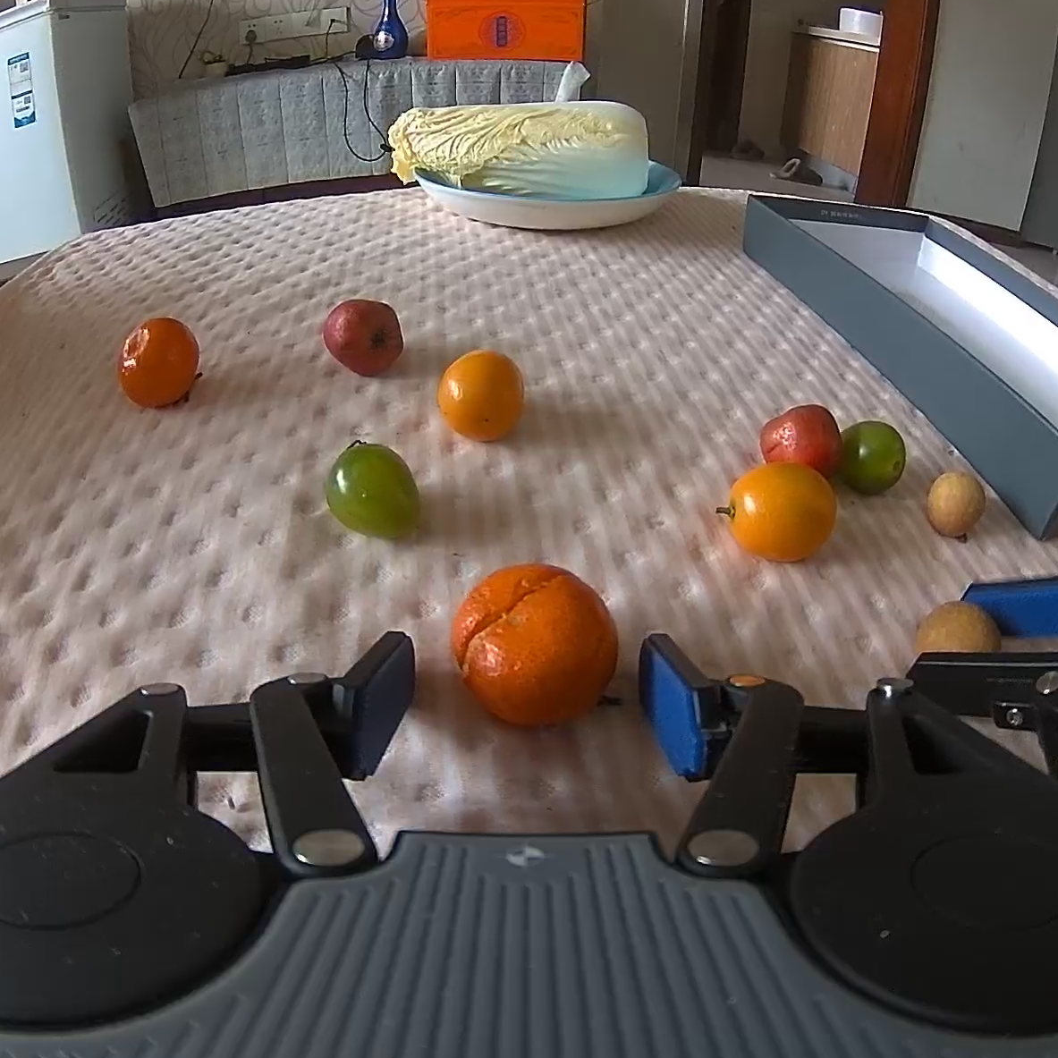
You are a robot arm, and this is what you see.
how far and which way, in camera directions (left/right, up/down, forward/back), is the cabbage located at [541, 148] from the red fruit located at [362, 337]?
[A] left by 7.9cm, then down by 18.1cm, then forward by 16.4cm [B] right by 7.9cm, then down by 18.1cm, then forward by 16.4cm [C] left by 7.9cm, then up by 18.1cm, then forward by 16.4cm [D] right by 7.9cm, then up by 18.1cm, then forward by 16.4cm
Answer:
D
Which direction, right or left, gets the green fruit located at [373, 495] over to the cabbage?
[A] left [B] right
Answer:
B
Is the green fruit located at [373, 495] too wide to fit in a gripper that opens to 4.2cm?
[A] Yes [B] No
Answer:
B
Direction in the image for moving the green fruit located at [373, 495] to the cabbage? Pick up or down.
[A] down [B] up
Answer:
B
